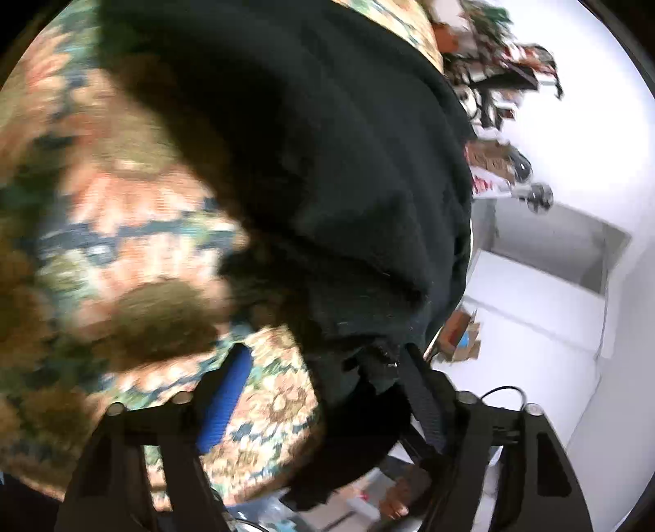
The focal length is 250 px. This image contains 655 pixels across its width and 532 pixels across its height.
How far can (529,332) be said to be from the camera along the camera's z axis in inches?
79.05

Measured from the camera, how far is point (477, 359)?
82.07 inches

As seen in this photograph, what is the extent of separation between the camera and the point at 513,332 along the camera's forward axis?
208.7cm

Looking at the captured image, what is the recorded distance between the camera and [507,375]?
6.072ft

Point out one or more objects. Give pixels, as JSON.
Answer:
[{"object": "white floor", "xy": [532, 327]}, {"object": "cloth", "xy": [102, 205]}]
